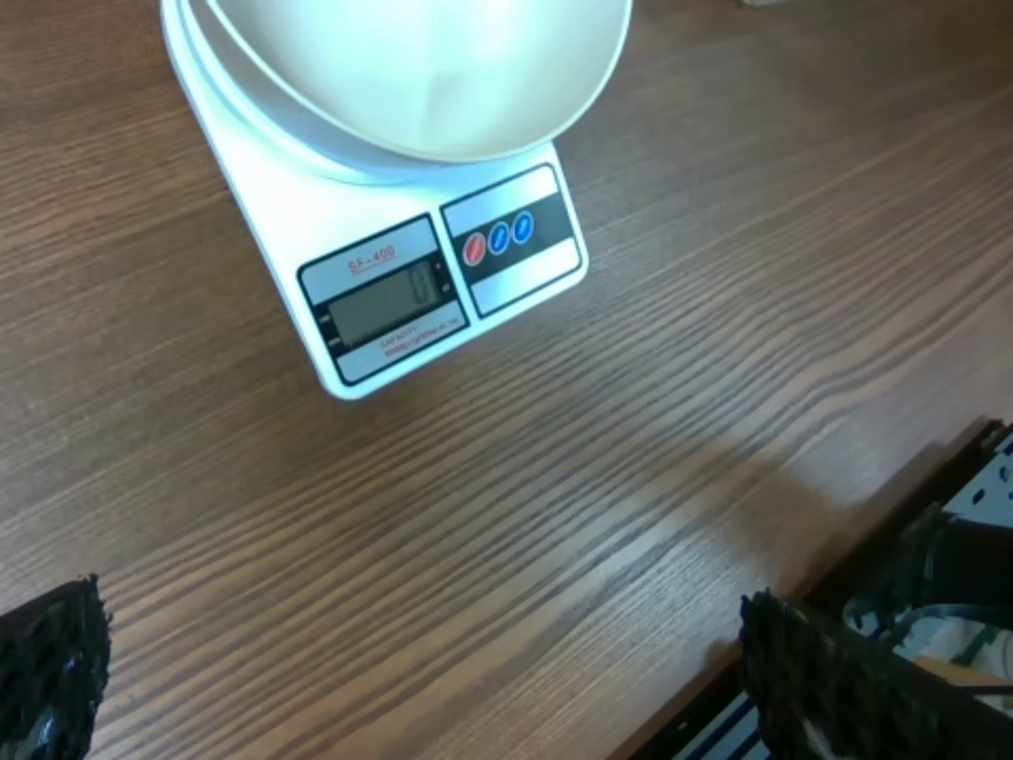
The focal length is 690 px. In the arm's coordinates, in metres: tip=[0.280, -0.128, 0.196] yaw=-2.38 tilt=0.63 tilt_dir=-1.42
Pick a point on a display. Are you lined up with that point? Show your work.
Display: pixel (399, 296)
Going straight down, the gripper lands at: (245, 481)
Gap right in the picture ≈ 0.062 m
Gap up in the picture ≈ 0.081 m
Picture right, in the arm's axes = (cos(yaw), sin(yaw)) = (cos(-2.38), sin(-2.38)) = (-0.724, -0.690)
Picture up, in the arm's axes = (-sin(yaw), cos(yaw)) = (0.690, -0.724)
Move = gap right × picture right + gap up × picture up = 0.062 × (-0.724, -0.690) + 0.081 × (0.690, -0.724) = (0.011, -0.101) m
New position = tip + move = (0.280, -0.128) + (0.011, -0.101) = (0.291, -0.229) m
Length of the move = √(0.011² + (-0.101)²) = 0.102 m
Lined up (within 0.02 m)? 0.102 ≥ 0.02, so no
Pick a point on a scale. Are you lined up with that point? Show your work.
Scale: pixel (418, 254)
Going straight down, the gripper lands at: (245, 481)
Gap right in the picture ≈ 0.070 m
Gap up in the picture ≈ 0.101 m
Picture right, in the arm's axes = (cos(yaw), sin(yaw)) = (cos(-2.38), sin(-2.38)) = (-0.724, -0.690)
Picture up, in the arm's axes = (-sin(yaw), cos(yaw)) = (0.690, -0.724)
Move = gap right × picture right + gap up × picture up = 0.070 × (-0.724, -0.690) + 0.101 × (0.690, -0.724) = (0.019, -0.121) m
New position = tip + move = (0.280, -0.128) + (0.019, -0.121) = (0.299, -0.249) m
Length of the move = √(0.019² + (-0.121)²) = 0.122 m
Lined up (within 0.02 m)? 0.122 ≥ 0.02, so no
